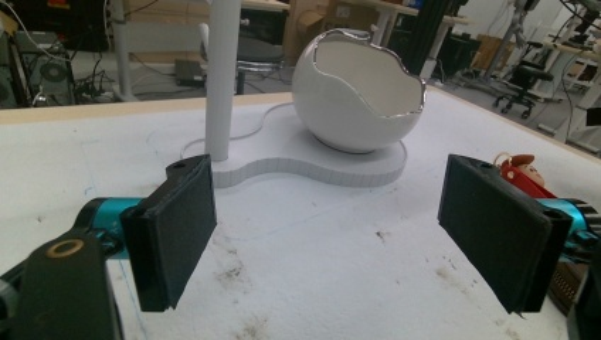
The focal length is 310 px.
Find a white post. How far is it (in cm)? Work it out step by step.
Position in the image: (224, 24)
Opposite edges: (207, 79), (234, 81)
Size in pixels = √((234 - 207)² + (81 - 79)²) = 27 px
Real size ≈ 1.9 cm
Depth = focal length × real size / size in pixels = 310 × 1.9 / 27 = 21.8 cm
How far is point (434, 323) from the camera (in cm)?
18.7
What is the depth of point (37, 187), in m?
0.214
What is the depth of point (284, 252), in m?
0.210
